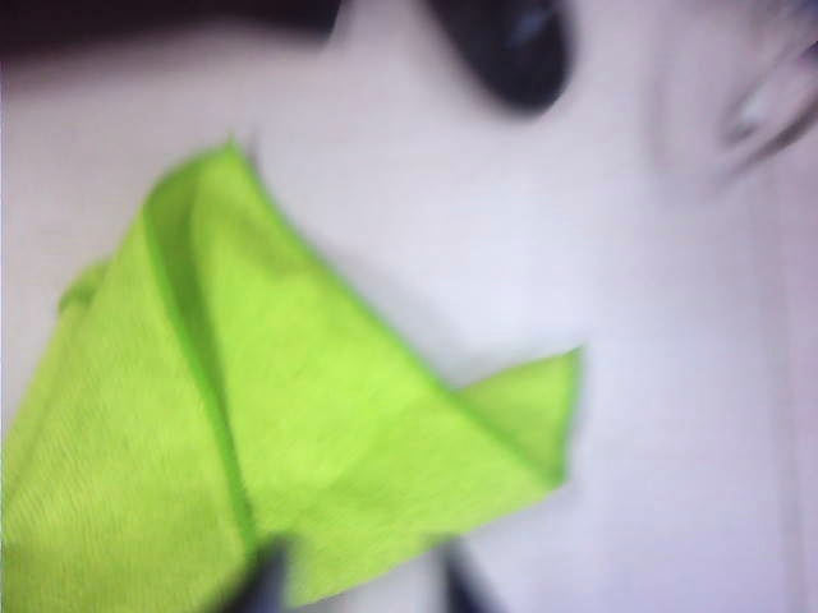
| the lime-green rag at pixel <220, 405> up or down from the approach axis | down |
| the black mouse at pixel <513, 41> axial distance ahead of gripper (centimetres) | 23.3 |
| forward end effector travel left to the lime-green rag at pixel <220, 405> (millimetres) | 117 |
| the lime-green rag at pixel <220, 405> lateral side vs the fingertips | left |
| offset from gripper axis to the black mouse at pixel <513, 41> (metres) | 0.050 right, then 0.056 up |
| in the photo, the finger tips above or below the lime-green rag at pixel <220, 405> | below |
